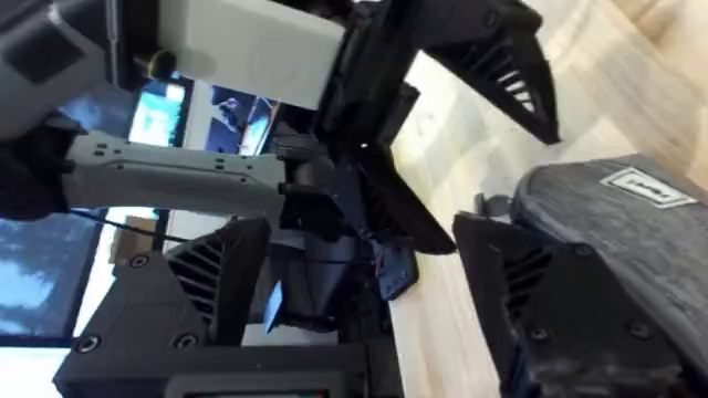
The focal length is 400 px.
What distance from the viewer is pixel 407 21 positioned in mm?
220

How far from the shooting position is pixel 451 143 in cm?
43.2

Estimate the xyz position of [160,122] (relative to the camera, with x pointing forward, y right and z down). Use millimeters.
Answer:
(2660, -1301, -469)

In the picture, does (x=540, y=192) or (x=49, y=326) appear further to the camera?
(x=49, y=326)

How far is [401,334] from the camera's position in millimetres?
454

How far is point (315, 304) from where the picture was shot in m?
1.783

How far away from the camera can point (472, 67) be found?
20.7cm

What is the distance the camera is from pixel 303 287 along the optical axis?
1.900 metres

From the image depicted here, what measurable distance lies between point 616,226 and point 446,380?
0.824 ft

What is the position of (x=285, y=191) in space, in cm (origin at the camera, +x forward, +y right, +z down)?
(41.4, -7.4, -0.1)

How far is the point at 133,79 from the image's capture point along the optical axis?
0.232 meters

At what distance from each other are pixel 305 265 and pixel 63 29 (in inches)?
70.86

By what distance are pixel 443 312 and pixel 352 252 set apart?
47.35 inches

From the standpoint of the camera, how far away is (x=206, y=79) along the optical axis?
0.245m

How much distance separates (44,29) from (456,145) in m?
0.353

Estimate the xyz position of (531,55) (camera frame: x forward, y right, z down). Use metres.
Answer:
(0.190, 0.081, -0.065)

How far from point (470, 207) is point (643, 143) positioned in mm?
158

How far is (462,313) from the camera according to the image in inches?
14.55

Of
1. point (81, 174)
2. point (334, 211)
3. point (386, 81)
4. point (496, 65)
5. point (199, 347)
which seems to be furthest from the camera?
point (334, 211)

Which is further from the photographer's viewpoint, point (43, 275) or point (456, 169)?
point (43, 275)

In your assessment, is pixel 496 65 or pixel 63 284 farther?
pixel 63 284

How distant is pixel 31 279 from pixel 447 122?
2.368m

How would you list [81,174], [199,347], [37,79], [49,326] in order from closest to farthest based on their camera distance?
[199,347] < [37,79] < [81,174] < [49,326]
